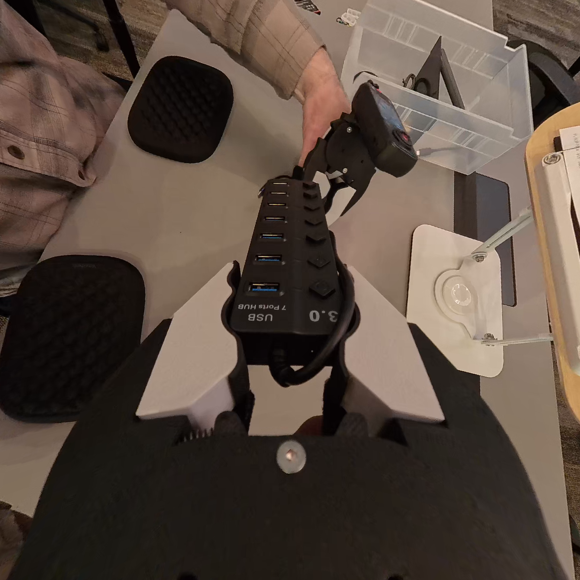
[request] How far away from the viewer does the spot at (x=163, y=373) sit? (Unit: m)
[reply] 0.071 m
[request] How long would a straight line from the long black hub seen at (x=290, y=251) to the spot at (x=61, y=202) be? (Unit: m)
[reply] 0.354 m
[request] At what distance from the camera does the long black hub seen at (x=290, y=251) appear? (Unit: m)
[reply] 0.124 m
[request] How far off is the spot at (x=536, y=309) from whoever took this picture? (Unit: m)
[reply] 0.417 m
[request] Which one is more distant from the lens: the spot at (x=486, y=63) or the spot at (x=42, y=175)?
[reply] the spot at (x=486, y=63)
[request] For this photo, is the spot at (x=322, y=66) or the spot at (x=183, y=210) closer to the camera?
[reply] the spot at (x=322, y=66)
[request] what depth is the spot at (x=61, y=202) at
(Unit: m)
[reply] 0.307 m
